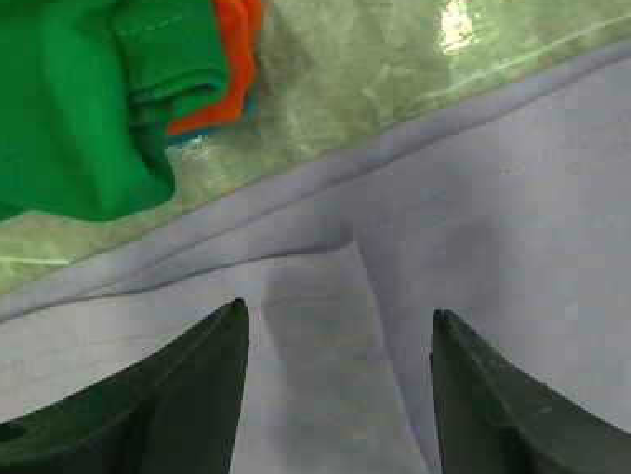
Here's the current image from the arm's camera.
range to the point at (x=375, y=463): 19 centimetres
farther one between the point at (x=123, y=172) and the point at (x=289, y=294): the point at (x=289, y=294)
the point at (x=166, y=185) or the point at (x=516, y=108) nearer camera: the point at (x=166, y=185)
